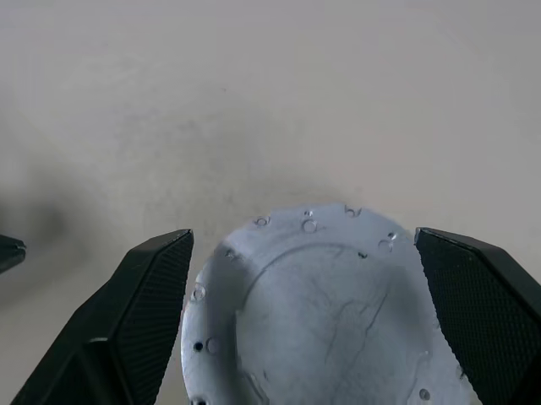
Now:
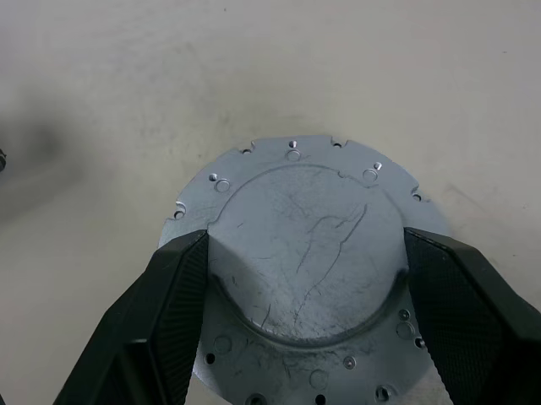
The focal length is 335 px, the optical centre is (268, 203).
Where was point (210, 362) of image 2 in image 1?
on the gripper
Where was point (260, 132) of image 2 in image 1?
[264, 207]
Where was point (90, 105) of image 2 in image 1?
[94, 180]
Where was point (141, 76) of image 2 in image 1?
[145, 150]
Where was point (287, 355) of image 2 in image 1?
out of view
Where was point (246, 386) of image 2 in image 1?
out of view
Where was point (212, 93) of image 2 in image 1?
[215, 167]
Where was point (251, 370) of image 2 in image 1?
out of view
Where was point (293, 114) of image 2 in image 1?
[294, 188]
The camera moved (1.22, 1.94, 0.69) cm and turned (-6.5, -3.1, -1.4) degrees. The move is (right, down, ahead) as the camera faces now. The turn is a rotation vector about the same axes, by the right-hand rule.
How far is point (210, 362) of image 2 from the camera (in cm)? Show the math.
In image 1: it moves with the camera, so can't triangulate
Estimated depth ≈ 8.7 cm
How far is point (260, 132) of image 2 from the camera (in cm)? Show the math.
In image 1: (264, 207)
Lens distortion: small
With the camera's turn undone = (264, 207) rotated by (6.5, 3.1, 1.4) degrees = (283, 169)
Parallax in y = 169 - 132 = 37 px
Pixels from centre = 169 - 203 = -34 px
Depth = (focal length × move down - pixels from centre × move ahead) / parallax = (335 × 1.94 - (-34) × 0.69) / 37 = (649.9 - (-23.46)) / 37 = 673.36 / 37 = 18.2 cm
